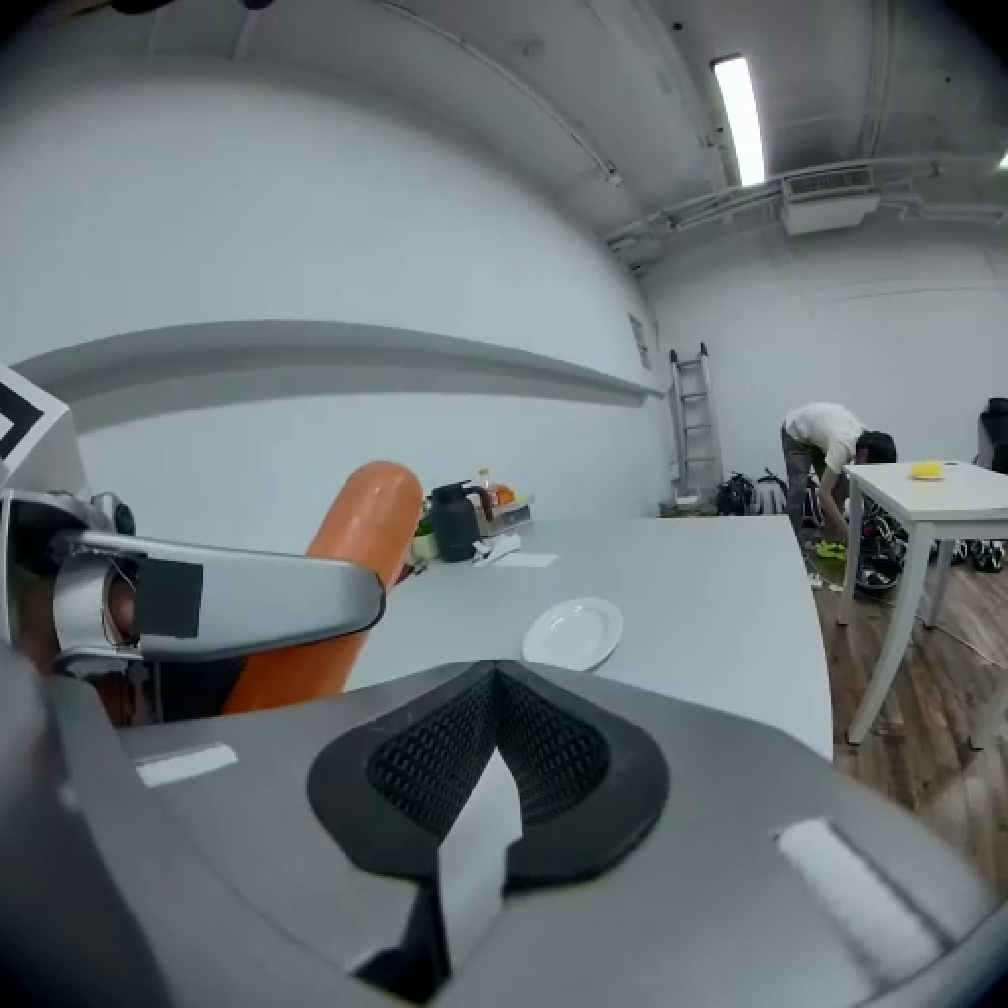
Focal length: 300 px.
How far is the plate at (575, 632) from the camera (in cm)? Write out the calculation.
Physical size ≈ 12.7 cm
Opposite edges: (526, 633), (621, 633)
Apparent size = 621 − 526 = 95 px
Distance from the camera = focal length × physical size / apparent size = 300 × 12.7 / 95 = 40.1 cm
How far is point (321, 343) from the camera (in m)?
0.753
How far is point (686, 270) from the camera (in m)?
2.311
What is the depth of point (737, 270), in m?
1.982
